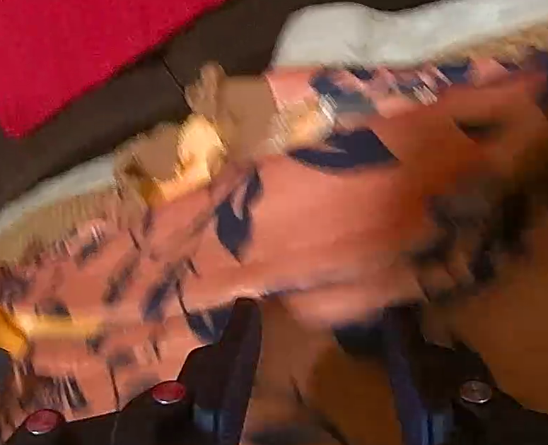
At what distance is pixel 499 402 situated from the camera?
0.07 metres

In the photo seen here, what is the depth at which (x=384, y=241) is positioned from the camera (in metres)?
0.15

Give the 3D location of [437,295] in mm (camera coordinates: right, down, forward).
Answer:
(53, 25, 133)

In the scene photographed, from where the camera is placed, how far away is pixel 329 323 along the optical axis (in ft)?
0.50

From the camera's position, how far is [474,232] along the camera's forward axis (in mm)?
134

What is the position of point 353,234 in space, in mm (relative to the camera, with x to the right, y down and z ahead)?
(29, 5, 158)

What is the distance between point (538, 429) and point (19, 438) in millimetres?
99

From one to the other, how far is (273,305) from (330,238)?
3.5 cm

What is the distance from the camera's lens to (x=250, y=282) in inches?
6.89

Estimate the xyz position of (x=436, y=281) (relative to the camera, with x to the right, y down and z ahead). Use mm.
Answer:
(53, 20, 135)

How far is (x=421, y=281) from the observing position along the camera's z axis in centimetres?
13.8

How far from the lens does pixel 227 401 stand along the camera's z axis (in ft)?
0.28

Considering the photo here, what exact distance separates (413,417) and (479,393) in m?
0.01

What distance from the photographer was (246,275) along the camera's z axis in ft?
0.58

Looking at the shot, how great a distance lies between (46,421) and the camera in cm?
7.4
